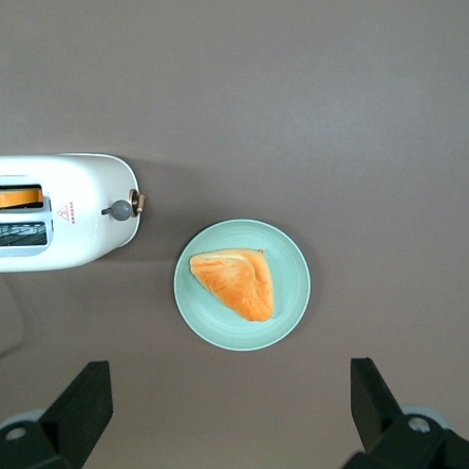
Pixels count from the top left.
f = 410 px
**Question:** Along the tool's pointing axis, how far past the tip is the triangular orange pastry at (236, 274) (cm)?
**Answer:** 40.4cm

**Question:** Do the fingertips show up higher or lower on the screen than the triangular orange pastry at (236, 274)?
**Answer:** lower

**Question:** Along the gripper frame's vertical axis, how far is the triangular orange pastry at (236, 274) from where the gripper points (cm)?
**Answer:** 7.9cm down

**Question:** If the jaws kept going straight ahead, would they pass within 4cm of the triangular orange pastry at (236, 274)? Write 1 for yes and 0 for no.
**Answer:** 0

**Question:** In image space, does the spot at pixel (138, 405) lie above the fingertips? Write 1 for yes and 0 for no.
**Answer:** 0

